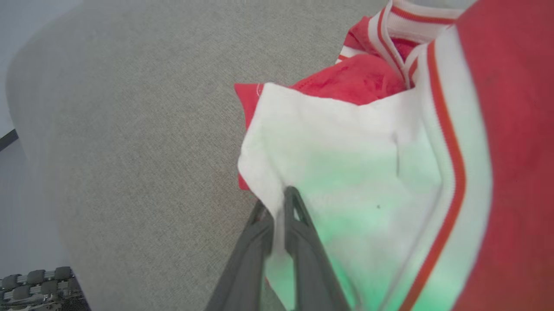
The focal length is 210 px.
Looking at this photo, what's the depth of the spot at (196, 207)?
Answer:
0.151 m
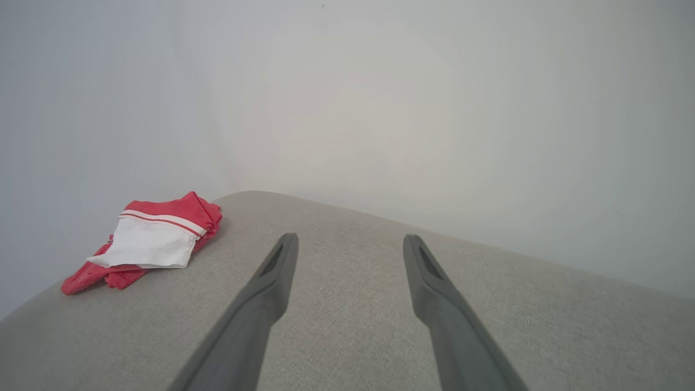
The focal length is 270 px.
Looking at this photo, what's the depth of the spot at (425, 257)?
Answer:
0.094 m
